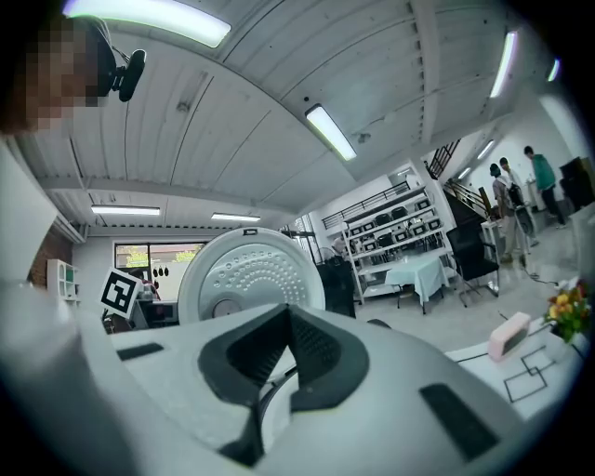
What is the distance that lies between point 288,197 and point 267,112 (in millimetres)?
2151

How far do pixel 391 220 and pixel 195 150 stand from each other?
3444mm

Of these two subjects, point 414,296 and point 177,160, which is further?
point 414,296

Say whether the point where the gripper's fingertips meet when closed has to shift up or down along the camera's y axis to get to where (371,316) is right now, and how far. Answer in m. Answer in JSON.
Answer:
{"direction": "down", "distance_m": 1.247}

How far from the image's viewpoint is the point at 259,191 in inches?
111.55

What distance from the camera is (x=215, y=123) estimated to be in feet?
3.991

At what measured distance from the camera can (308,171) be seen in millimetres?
2581

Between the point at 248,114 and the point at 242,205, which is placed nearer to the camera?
the point at 248,114

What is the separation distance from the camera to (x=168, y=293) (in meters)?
2.884

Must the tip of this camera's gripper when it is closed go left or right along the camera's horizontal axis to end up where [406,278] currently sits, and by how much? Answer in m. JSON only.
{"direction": "right", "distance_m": 1.605}

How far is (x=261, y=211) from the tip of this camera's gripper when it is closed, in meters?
3.676

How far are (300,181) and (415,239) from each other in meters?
2.517

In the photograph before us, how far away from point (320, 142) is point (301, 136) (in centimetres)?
28.3

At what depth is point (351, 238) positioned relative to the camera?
283.1cm

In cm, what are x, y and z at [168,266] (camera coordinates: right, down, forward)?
(-332.2, 79.5, 309.4)

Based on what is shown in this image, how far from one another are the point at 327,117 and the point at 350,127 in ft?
2.746

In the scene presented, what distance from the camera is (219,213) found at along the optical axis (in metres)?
2.676

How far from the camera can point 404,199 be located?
2360mm

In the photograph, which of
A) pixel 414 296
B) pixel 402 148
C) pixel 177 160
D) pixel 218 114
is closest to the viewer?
pixel 218 114

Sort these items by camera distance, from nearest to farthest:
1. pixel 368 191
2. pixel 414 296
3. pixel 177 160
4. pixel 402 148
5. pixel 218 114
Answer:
pixel 218 114 < pixel 177 160 < pixel 414 296 < pixel 402 148 < pixel 368 191

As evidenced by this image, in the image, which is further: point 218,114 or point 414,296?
point 414,296

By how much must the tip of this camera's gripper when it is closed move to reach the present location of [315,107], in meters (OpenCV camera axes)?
(0.251, -1.310, 0.954)

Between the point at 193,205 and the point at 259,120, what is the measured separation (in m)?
2.220

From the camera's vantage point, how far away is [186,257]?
3512mm

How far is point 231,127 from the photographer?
4.433 ft

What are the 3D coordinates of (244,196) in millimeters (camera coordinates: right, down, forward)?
(-976, -875, 2880)

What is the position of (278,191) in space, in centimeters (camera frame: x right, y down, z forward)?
(-26.7, -101.2, 304.1)
